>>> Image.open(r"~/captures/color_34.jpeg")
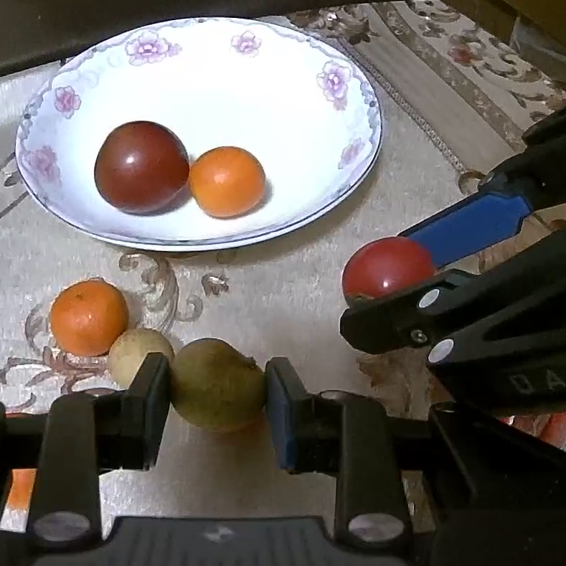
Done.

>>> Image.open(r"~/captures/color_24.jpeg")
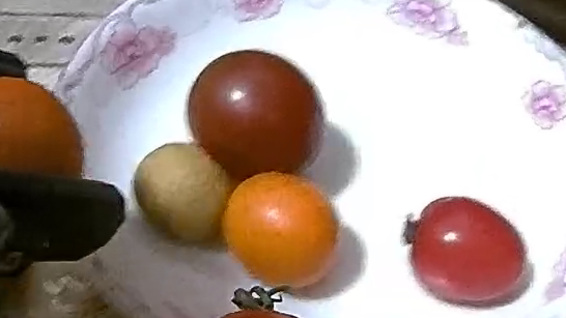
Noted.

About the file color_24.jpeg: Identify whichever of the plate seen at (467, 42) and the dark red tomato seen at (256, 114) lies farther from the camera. the plate
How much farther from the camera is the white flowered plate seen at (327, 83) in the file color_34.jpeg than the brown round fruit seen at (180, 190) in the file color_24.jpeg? 6.8 cm
